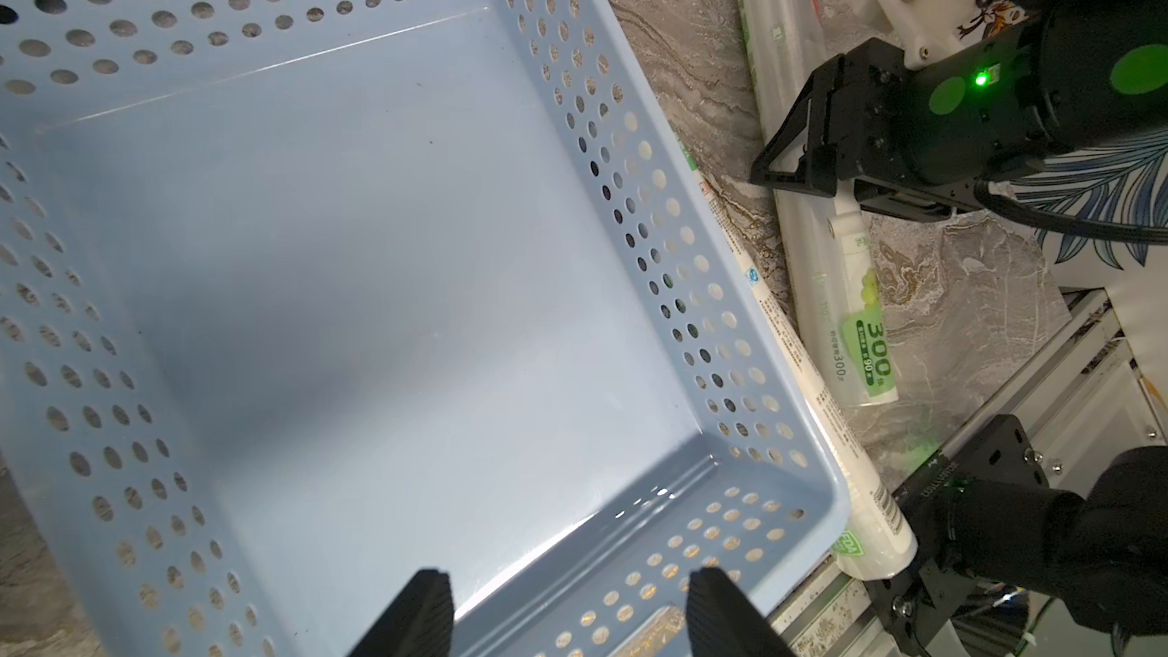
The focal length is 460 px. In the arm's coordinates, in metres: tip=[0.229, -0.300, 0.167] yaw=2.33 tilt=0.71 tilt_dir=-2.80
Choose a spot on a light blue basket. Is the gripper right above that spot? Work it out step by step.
Light blue basket: at (346, 314)
Going straight down, the gripper lands at: (475, 497)
Offset right in the image ≈ -0.067 m
Offset up in the image ≈ 0.087 m
Image right, in the arm's axes = (cos(yaw), sin(yaw)) = (cos(2.33), sin(2.33)) = (-0.688, 0.725)
Image up, in the arm's axes = (-sin(yaw), cos(yaw)) = (-0.725, -0.688)
Move = offset right · image right + offset up · image up = -0.067 · (-0.688, 0.725) + 0.087 · (-0.725, -0.688) = (-0.017, -0.108) m
Target = tip + move = (0.229, -0.300) + (-0.017, -0.108) = (0.212, -0.408) m
Length of the move = √((-0.017)² + (-0.108)²) = 0.109 m
Lined up (within 0.02 m)? 0.109 ≥ 0.02, so no
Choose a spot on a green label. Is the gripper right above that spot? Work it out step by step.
Green label: at (863, 325)
Going straight down, the gripper lands at: (475, 497)
Offset right in the image ≈ 0.243 m
Offset up in the image ≈ 0.093 m
Image right, in the arm's axes = (cos(yaw), sin(yaw)) = (cos(2.33), sin(2.33)) = (-0.688, 0.725)
Image up, in the arm's axes = (-sin(yaw), cos(yaw)) = (-0.725, -0.688)
Move = offset right · image right + offset up · image up = 0.243 · (-0.688, 0.725) + 0.093 · (-0.725, -0.688) = (-0.235, 0.112) m
Target = tip + move = (0.229, -0.300) + (-0.235, 0.112) = (-0.006, -0.188) m
Length of the move = √((-0.235)² + 0.112²) = 0.260 m
Lined up (within 0.02 m)? 0.260 ≥ 0.02, so no
